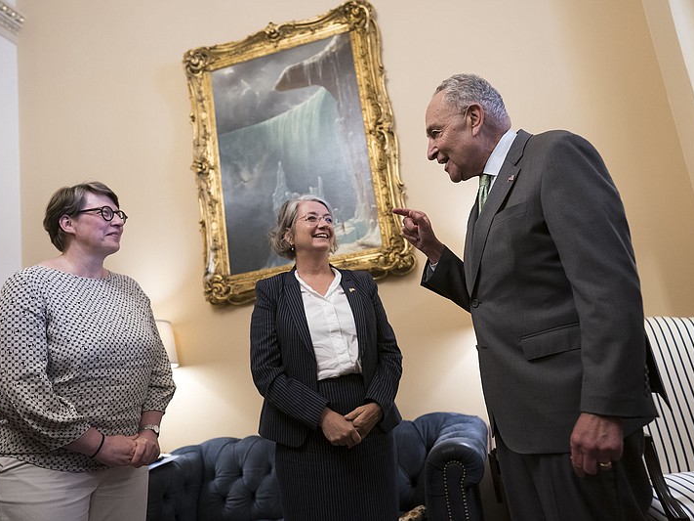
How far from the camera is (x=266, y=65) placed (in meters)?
4.37

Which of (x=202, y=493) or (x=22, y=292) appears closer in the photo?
(x=22, y=292)

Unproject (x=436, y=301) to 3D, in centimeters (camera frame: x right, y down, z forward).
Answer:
(55, 25, 379)

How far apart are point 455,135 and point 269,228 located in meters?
2.46

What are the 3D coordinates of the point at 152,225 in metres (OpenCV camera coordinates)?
(-1.41, -0.26, 4.47)

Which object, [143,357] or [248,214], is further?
[248,214]

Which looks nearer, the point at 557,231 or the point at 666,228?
the point at 557,231

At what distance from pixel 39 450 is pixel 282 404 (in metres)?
0.82

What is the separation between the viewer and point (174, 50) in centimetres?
465

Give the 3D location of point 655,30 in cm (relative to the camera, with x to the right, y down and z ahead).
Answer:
(175, -130, 349)

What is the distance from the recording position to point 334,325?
7.79 ft

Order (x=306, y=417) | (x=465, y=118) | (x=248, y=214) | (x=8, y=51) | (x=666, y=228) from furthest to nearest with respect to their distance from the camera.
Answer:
(x=8, y=51) → (x=248, y=214) → (x=666, y=228) → (x=306, y=417) → (x=465, y=118)

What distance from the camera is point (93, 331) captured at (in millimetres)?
2197

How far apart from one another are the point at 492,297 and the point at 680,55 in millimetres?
2401

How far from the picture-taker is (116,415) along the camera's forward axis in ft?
7.20

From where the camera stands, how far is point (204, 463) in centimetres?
367

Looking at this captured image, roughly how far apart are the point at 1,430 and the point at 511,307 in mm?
1749

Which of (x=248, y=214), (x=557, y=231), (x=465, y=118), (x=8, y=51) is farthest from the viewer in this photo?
(x=8, y=51)

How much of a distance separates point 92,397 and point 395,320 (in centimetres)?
208

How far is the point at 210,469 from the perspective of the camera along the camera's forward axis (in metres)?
3.65

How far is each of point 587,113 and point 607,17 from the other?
627 mm

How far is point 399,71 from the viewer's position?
4.09 meters

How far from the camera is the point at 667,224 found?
349cm
